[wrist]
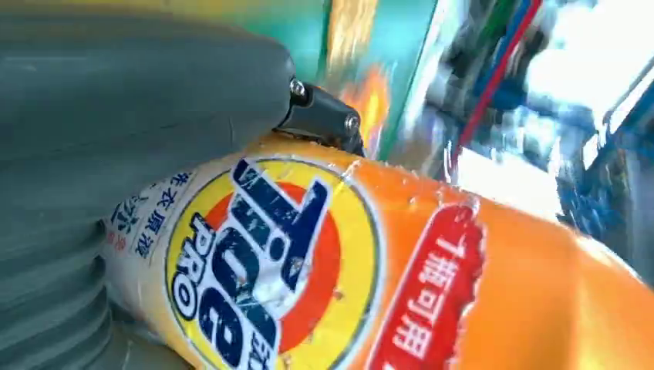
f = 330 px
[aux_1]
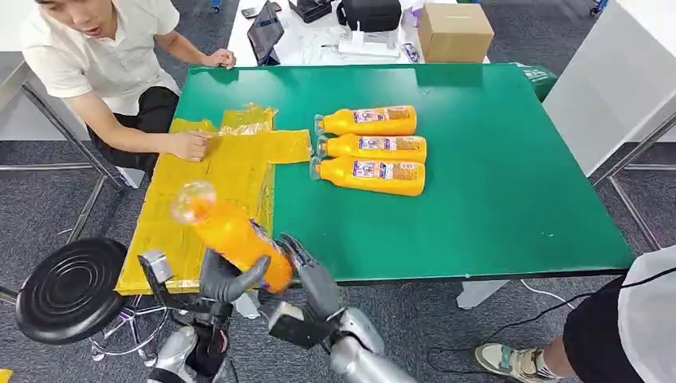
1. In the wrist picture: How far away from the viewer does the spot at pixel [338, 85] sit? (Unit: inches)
About 21.5 inches.
